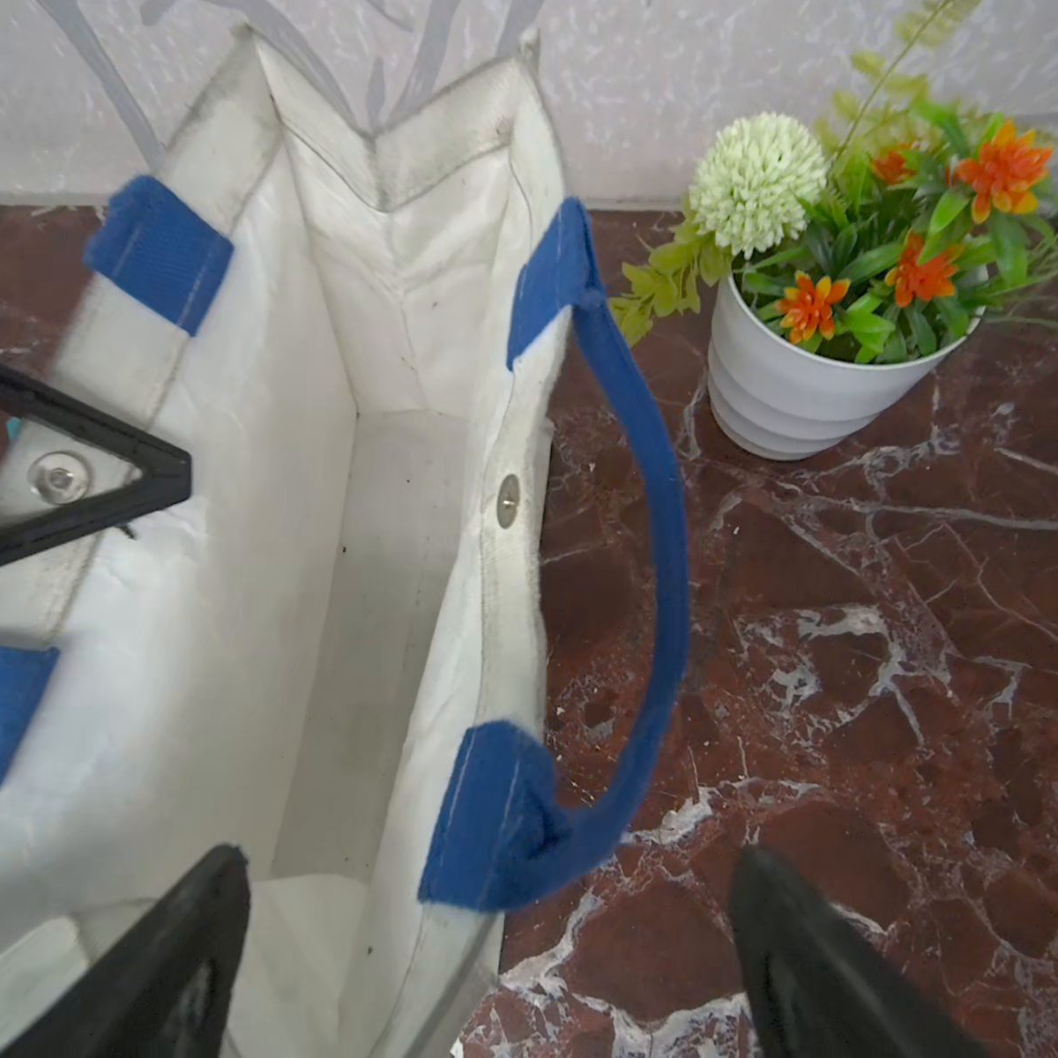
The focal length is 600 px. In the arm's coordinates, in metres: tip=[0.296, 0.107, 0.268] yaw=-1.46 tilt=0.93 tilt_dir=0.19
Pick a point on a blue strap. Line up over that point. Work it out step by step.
Blue strap: at (153, 248)
Spot straight below the gripper: (503, 867)
Gap right in the picture: about -0.114 m
Gap up in the picture: about 0.171 m
Picture right, in the arm's axes = (cos(yaw), sin(yaw)) = (cos(-1.46), sin(-1.46)) = (0.111, -0.994)
Picture up, in the arm's axes = (-sin(yaw), cos(yaw)) = (0.994, 0.111)
Move = gap right * picture right + gap up * picture up = -0.114 * (0.111, -0.994) + 0.171 * (0.994, 0.111) = (0.157, 0.132) m
Target = tip + move = (0.296, 0.107) + (0.157, 0.132) = (0.453, 0.239) m
Distance to move = sqrt(0.157^2 + 0.132^2) = 0.205 m
Lined up to begin with (within 0.02 m)? 0.205 >= 0.02, so no
